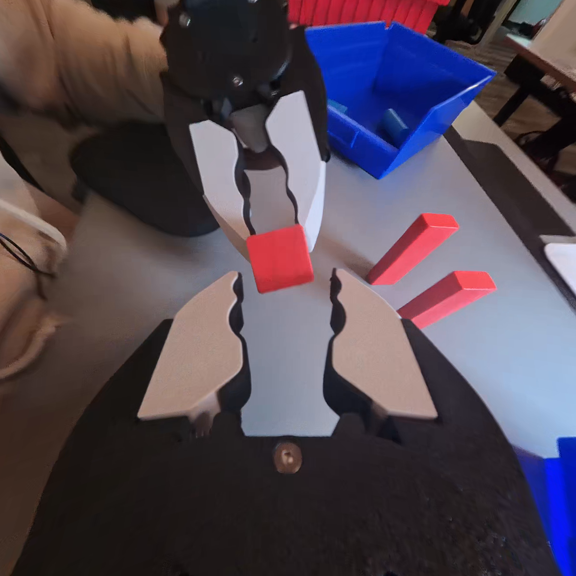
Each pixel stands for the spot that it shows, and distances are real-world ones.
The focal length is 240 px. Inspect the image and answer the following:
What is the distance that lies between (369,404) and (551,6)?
7.688 meters

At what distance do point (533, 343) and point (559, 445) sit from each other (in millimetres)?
119

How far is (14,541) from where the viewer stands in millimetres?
126

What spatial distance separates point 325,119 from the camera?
0.467ft

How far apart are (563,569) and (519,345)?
0.564 ft

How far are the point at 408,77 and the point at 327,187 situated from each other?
36.0 cm

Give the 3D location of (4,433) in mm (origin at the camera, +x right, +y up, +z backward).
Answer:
(-171, -88, -146)

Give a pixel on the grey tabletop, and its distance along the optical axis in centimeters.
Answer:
(286,358), 20.3 centimeters

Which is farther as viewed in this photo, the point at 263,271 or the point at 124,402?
the point at 263,271

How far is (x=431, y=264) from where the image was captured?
0.295 meters

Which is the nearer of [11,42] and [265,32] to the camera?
[265,32]

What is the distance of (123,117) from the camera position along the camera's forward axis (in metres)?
0.282

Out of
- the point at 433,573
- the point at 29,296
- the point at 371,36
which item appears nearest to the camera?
the point at 433,573

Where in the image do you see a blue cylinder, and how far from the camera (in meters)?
(394, 123), 0.407 meters

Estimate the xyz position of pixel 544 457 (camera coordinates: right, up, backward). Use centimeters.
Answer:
(21.8, -14.4, -20.5)

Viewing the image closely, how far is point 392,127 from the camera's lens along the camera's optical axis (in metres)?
0.408

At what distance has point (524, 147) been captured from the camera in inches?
64.31

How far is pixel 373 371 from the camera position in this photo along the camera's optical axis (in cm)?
7.2

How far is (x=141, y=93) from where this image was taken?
0.818 feet
